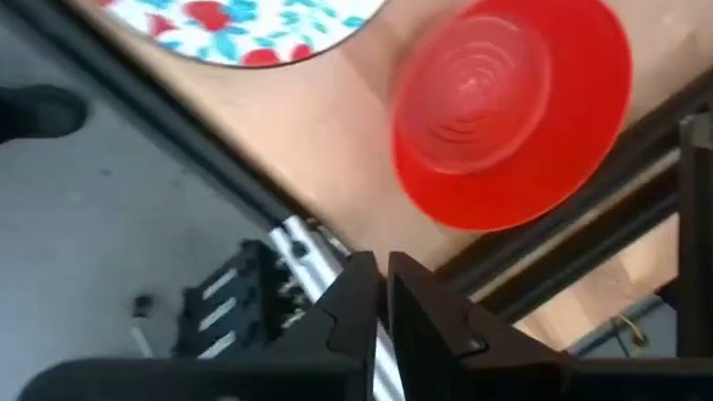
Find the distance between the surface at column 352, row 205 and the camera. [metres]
0.264
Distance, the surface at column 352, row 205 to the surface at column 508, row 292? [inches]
5.6
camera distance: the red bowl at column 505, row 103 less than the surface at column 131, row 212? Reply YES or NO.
YES
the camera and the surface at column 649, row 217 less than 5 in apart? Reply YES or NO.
NO
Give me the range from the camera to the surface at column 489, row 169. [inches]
9.4
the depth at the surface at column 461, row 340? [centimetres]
6.3
